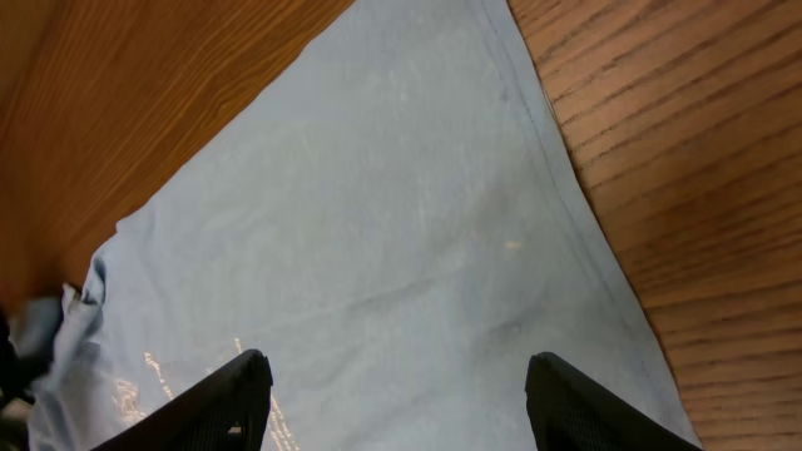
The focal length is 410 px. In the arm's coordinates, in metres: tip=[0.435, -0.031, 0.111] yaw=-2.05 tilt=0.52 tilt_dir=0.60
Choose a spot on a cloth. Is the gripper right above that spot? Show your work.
Cloth: pixel (369, 242)
Where the gripper would land: (506, 254)
Offset right in the picture ≈ -0.078 m
Offset up in the picture ≈ -0.003 m
Picture right, in the arm's axes = (cos(yaw), sin(yaw)) = (cos(-2.05), sin(-2.05)) = (-0.461, -0.887)
Picture up, in the arm's axes = (-sin(yaw), cos(yaw)) = (0.887, -0.461)
Move = offset right * picture right + offset up * picture up = -0.078 * (-0.461, -0.887) + (-0.003) * (0.887, -0.461) = (0.033, 0.071) m
Target = tip + move = (0.435, -0.031) + (0.033, 0.071) = (0.468, 0.040) m
Length of the move = sqrt(0.033^2 + 0.071^2) = 0.078 m
Lined up (within 0.02 m)? 0.078 >= 0.02, so no
